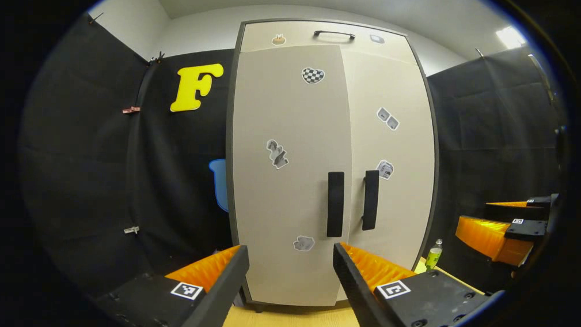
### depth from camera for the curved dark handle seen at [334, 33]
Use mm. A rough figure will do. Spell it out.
Four hundred sixteen millimetres.

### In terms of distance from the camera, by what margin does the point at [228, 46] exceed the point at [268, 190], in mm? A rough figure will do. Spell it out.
Five hundred forty-four millimetres.

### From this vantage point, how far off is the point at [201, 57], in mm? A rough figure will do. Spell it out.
Eight hundred seventy-eight millimetres.

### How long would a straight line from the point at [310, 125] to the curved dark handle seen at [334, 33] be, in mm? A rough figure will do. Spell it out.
Three hundred seventy-seven millimetres.

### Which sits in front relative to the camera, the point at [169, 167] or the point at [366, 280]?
The point at [366, 280].

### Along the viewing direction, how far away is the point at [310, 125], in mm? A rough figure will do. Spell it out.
Three hundred sixty-nine millimetres.

